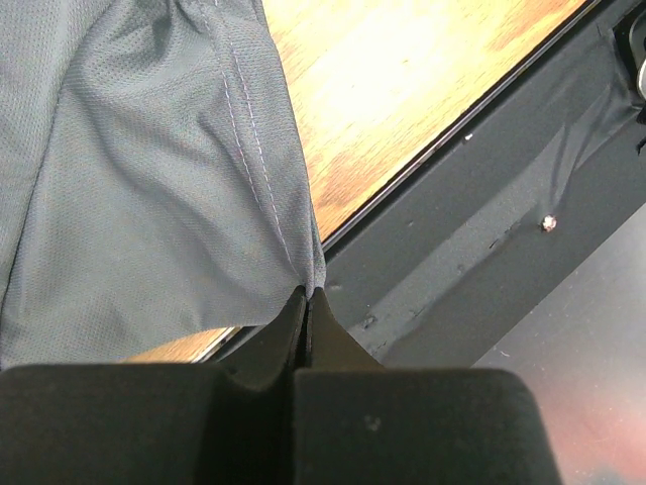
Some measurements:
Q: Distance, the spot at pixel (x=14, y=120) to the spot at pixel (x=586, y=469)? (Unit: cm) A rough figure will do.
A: Around 45 centimeters.
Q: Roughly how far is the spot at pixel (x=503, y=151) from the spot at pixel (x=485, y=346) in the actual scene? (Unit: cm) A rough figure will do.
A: Around 12 centimeters.
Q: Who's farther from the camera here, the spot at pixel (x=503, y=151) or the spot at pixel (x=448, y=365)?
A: The spot at pixel (x=448, y=365).
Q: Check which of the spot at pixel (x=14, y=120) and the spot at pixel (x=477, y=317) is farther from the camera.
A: The spot at pixel (x=477, y=317).
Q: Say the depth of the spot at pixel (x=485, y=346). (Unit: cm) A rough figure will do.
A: Around 25 centimeters.
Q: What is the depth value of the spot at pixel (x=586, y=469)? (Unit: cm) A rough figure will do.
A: Around 33 centimeters.
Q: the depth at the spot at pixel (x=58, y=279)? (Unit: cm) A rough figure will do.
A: Around 16 centimeters.
